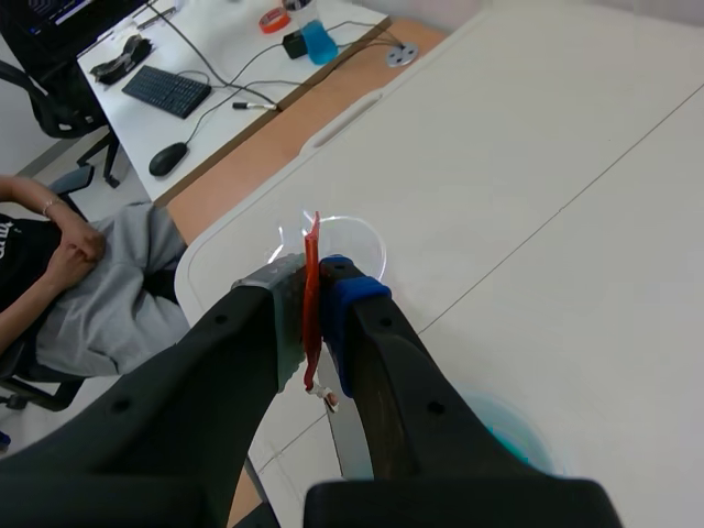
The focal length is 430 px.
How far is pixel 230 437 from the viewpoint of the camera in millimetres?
87

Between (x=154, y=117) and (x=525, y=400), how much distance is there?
3.976 feet

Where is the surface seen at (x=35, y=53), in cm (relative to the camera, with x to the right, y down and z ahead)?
(-157.7, -102.0, 207.6)

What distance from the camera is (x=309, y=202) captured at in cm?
45.6

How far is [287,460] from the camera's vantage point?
1.050 ft

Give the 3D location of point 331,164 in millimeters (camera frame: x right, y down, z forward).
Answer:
(-29, -107, 474)

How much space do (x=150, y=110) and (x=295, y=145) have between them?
580 millimetres

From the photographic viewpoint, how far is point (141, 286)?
3.716 ft

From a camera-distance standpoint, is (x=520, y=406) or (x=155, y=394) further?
(x=520, y=406)

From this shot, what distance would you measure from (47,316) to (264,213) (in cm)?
89.6

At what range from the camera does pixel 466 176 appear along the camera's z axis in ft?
1.32

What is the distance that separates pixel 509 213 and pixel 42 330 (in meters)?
1.15

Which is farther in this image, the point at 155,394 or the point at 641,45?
the point at 641,45

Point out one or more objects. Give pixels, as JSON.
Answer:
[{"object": "blue solution", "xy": [508, 432]}]

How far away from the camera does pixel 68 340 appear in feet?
3.40

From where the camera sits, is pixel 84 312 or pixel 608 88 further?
pixel 84 312

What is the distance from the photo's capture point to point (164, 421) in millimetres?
65

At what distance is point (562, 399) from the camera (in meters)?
0.28
